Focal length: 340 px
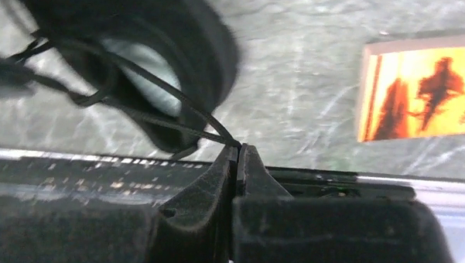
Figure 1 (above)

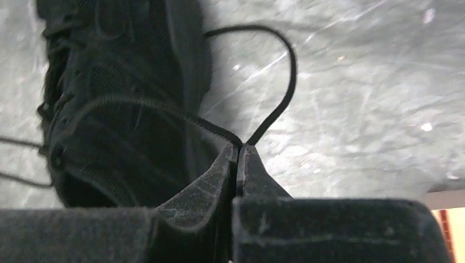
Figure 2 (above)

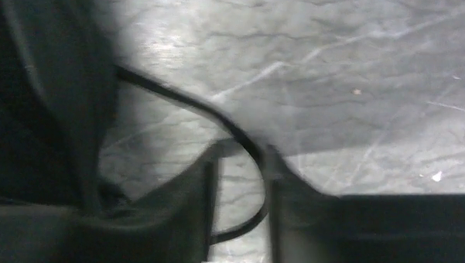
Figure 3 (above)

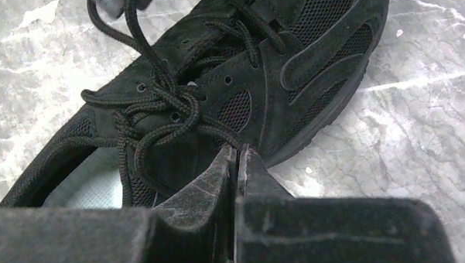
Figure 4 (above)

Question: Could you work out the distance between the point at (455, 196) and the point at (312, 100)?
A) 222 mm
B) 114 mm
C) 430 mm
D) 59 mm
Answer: B) 114 mm

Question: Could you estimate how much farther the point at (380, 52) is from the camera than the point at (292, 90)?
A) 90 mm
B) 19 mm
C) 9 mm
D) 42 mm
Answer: D) 42 mm

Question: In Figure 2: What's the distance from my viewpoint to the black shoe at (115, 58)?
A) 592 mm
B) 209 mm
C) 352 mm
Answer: B) 209 mm

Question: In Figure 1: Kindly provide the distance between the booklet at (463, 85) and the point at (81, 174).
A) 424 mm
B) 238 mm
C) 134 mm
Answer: A) 424 mm

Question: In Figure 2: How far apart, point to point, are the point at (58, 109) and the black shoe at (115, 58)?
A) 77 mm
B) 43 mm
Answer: B) 43 mm

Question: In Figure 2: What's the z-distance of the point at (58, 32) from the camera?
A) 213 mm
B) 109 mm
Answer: A) 213 mm

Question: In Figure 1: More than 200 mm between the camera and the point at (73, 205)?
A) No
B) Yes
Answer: B) Yes

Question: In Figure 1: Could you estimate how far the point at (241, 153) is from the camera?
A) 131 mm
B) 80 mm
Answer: A) 131 mm

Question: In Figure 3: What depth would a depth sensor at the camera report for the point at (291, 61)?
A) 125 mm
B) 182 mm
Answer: A) 125 mm

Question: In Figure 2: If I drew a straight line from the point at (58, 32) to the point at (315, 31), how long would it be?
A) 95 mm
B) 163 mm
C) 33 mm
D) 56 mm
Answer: B) 163 mm

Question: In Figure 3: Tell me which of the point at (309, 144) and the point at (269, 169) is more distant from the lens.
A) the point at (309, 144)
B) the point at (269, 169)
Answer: A) the point at (309, 144)

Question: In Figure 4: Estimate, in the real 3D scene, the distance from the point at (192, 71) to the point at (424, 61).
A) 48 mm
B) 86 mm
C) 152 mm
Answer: C) 152 mm

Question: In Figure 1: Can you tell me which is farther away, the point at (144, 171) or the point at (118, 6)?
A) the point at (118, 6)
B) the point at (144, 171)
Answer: B) the point at (144, 171)

